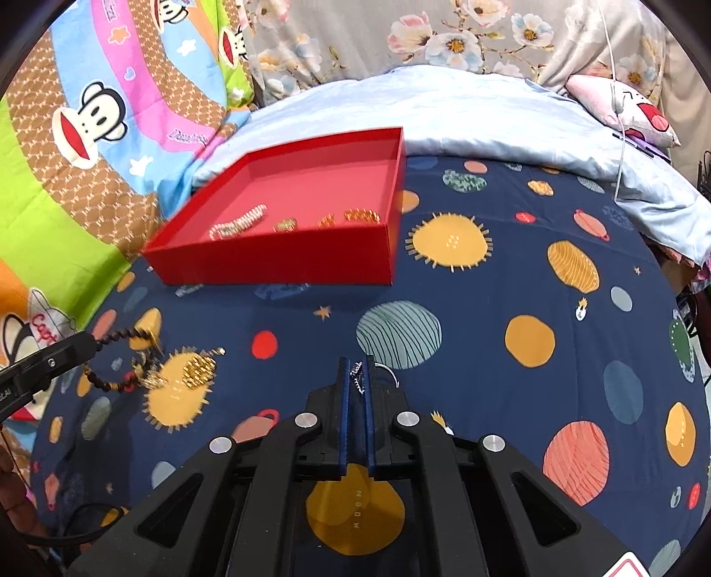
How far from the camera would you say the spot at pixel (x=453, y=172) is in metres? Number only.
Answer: 0.290
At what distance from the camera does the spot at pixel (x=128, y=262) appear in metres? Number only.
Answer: 0.322
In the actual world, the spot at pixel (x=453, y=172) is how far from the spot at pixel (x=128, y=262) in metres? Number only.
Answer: 0.488
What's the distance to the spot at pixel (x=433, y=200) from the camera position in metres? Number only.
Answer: 0.253
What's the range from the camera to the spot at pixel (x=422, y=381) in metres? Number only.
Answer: 0.140
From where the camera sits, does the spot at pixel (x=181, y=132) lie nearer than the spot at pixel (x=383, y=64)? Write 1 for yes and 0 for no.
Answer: 1
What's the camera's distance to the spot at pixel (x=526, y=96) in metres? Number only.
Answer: 0.584
